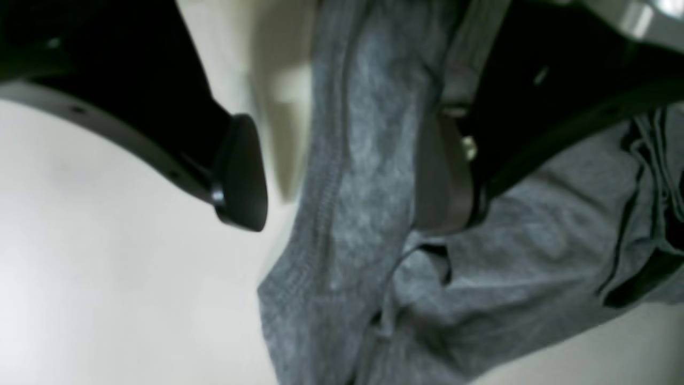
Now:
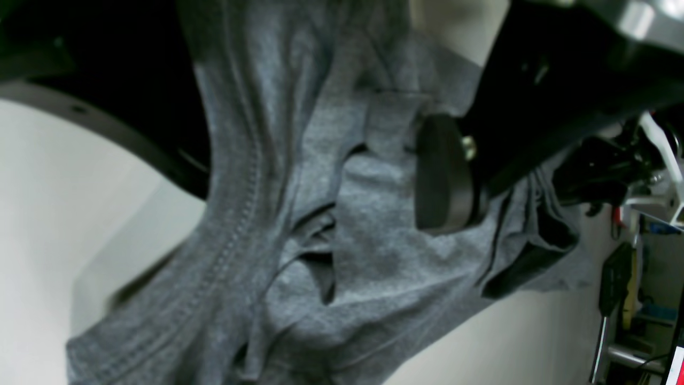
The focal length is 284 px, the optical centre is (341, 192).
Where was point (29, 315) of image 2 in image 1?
[241, 278]
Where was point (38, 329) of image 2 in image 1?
[246, 288]
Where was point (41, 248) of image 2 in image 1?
[251, 235]
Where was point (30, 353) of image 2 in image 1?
[238, 305]
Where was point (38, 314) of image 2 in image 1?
[246, 278]
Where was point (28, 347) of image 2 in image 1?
[238, 301]
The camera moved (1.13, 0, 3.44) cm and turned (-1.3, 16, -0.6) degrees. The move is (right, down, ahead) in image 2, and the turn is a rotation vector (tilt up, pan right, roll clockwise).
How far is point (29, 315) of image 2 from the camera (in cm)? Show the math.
Match in image 1: (241, 278)
Lens distortion: too large to triangulate
Depth by eye ≈ 8.5 cm
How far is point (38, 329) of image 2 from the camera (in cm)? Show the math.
Match in image 1: (246, 288)
Lens distortion: too large to triangulate
Depth by eye ≈ 8.6 cm
